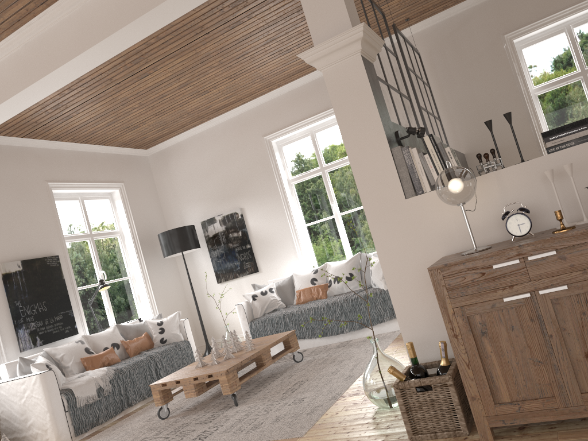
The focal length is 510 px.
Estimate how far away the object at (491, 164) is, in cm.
248.0
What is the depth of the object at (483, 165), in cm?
255.5
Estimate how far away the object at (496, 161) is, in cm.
251.0
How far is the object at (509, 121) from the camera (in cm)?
248.6
